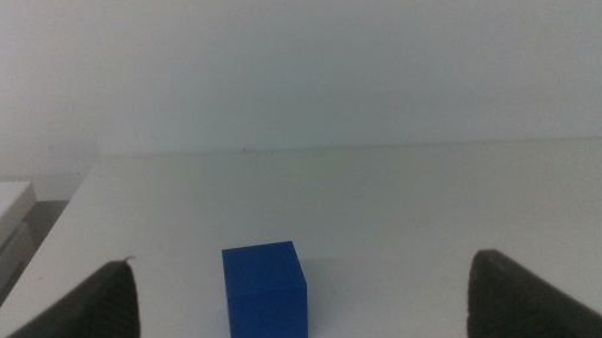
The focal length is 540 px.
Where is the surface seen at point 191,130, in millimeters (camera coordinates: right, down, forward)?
(-126, -45, 618)

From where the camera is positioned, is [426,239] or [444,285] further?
[426,239]

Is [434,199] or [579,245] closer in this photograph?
[579,245]

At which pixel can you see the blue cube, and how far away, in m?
(264, 299), 0.329 m

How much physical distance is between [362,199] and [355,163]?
78 millimetres

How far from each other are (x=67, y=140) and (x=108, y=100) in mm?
73

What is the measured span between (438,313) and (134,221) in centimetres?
28.0

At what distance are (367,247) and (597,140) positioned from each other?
0.359 m

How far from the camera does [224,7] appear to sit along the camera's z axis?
1.820 ft

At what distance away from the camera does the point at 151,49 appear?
57.1cm

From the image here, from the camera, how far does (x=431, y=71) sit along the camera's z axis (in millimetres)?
602

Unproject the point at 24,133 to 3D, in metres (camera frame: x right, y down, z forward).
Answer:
(-0.313, -0.040, 0.608)

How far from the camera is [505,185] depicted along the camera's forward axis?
1.820 ft

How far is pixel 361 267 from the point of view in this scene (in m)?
0.436

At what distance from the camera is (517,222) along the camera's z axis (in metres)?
0.493

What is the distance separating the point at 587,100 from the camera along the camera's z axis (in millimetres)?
631

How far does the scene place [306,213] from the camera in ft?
1.673

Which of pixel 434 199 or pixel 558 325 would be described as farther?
pixel 434 199
